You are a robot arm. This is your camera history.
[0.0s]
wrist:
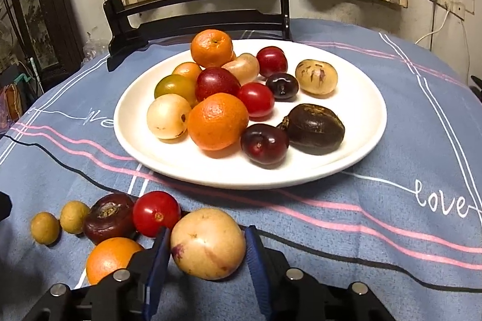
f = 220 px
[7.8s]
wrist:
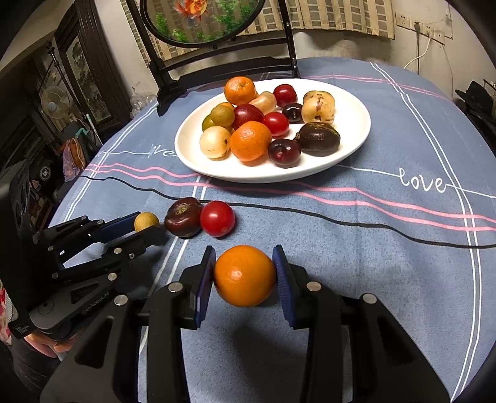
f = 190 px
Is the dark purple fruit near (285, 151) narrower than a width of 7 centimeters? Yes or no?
yes
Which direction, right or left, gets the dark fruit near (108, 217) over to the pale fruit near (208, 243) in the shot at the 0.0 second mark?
right
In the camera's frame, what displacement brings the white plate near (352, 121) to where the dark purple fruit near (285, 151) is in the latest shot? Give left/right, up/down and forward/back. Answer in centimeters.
left: 10 centimeters, down: 5 centimeters and back: 2 centimeters
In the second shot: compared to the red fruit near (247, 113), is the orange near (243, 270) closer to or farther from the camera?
closer
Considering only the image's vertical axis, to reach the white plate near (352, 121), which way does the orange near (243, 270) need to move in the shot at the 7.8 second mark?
up
